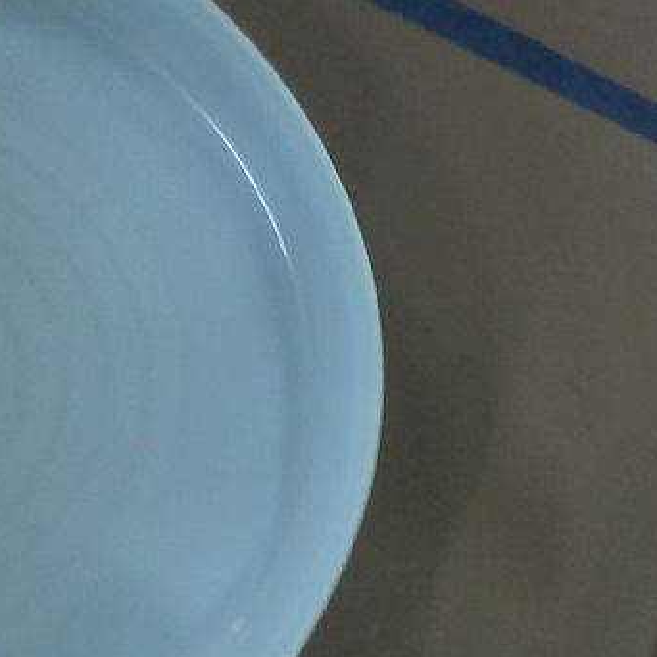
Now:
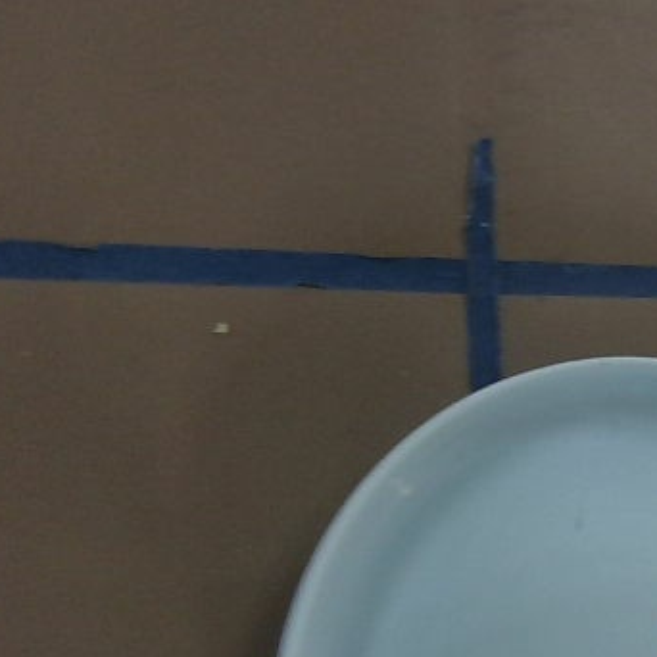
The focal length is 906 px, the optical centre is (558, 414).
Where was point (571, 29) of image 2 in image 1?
out of view
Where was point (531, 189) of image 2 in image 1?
out of view
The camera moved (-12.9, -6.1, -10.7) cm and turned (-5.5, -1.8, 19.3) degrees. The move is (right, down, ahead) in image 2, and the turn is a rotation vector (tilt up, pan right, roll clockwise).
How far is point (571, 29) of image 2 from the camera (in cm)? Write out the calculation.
Same point in image 1: out of view, so can't triangulate
Depth: about 26.6 cm
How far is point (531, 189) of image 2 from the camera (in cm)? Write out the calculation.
Same point in image 1: out of view, so can't triangulate
Depth: about 25.9 cm
